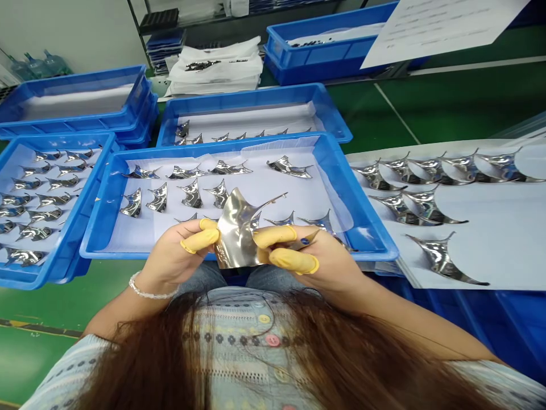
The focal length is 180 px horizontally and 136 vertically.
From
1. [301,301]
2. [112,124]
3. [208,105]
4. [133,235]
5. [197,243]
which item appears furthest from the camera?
[208,105]

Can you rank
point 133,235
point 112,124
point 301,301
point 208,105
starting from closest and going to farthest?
point 301,301
point 133,235
point 112,124
point 208,105

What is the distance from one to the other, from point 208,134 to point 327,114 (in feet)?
1.243

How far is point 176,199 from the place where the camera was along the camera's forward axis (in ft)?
1.323

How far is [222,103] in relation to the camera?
69.4cm

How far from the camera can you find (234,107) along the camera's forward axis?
2.382ft

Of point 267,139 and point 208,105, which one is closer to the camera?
point 267,139

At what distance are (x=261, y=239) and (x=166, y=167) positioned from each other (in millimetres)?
428

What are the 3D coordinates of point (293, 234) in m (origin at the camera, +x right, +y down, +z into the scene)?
(0.016, 0.036, 0.187)

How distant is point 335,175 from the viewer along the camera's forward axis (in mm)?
485

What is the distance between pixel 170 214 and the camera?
15.03 inches

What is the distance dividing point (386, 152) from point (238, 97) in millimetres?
531

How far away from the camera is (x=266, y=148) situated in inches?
19.50

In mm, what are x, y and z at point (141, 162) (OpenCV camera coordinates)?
(-355, -168, 416)

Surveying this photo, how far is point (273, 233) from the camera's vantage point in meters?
0.179

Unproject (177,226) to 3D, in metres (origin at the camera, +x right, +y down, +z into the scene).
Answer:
(-0.105, 0.034, 0.188)

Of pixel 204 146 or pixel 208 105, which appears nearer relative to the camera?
pixel 204 146

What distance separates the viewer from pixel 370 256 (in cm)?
38.1

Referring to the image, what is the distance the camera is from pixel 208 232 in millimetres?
164

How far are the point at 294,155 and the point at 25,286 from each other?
0.725m

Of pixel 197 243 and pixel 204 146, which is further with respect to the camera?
pixel 204 146

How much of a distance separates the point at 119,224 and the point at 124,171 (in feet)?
0.720

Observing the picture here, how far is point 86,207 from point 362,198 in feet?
1.949
